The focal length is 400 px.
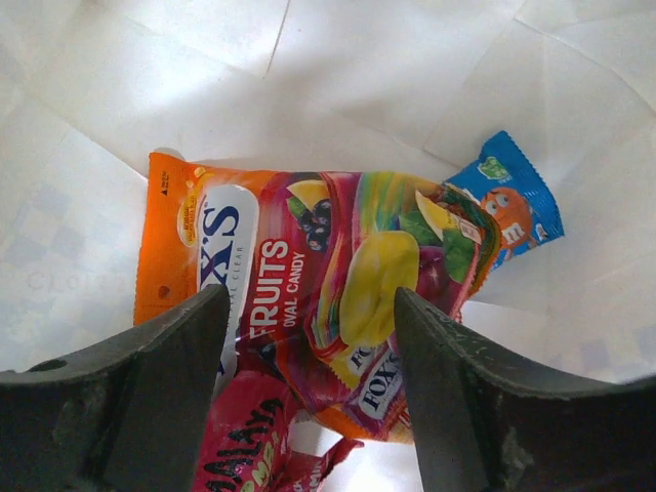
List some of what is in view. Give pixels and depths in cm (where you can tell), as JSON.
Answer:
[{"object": "orange-red fruit candy packet", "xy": [338, 267], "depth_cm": 15.2}, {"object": "blue packet", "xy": [509, 201], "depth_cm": 21.8}, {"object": "red-pink packet", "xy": [244, 440]}]

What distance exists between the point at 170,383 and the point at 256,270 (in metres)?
0.060

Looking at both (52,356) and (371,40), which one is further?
(371,40)

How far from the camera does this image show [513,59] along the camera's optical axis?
0.238m

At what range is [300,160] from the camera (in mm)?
210

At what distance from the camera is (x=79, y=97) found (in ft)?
0.632

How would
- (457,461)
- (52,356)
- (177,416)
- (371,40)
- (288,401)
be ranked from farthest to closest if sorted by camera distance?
(371,40), (52,356), (288,401), (177,416), (457,461)

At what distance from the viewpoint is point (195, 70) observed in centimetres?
20.3

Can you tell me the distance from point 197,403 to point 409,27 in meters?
0.221

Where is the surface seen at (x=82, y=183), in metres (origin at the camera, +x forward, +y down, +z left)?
(0.190, -0.031, 0.117)

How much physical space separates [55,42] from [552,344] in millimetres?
307

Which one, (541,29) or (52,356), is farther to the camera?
(541,29)

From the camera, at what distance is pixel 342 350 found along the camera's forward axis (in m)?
0.153

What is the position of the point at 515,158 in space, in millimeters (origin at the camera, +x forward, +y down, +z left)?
(224, -51, -105)

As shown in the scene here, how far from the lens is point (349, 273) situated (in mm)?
152

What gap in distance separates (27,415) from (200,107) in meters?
0.179

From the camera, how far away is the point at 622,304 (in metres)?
0.241

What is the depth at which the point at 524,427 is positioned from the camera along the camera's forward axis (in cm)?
5.2
